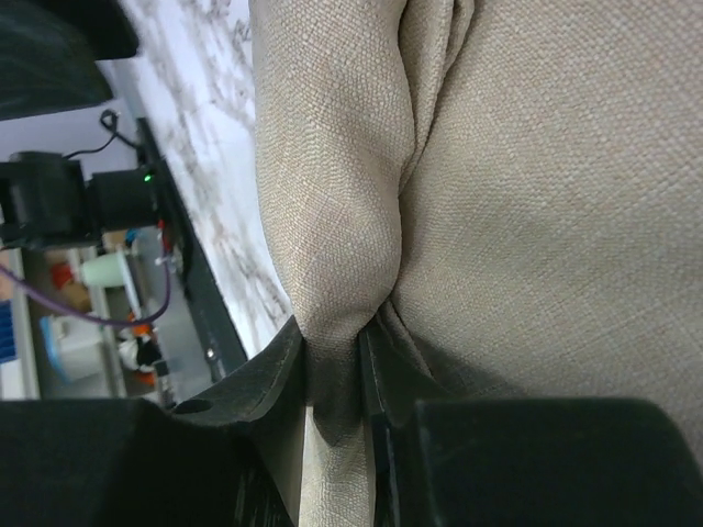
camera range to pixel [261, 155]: 11.4 centimeters.
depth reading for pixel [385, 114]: 9.9 centimeters.
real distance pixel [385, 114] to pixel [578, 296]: 5.7 centimeters.
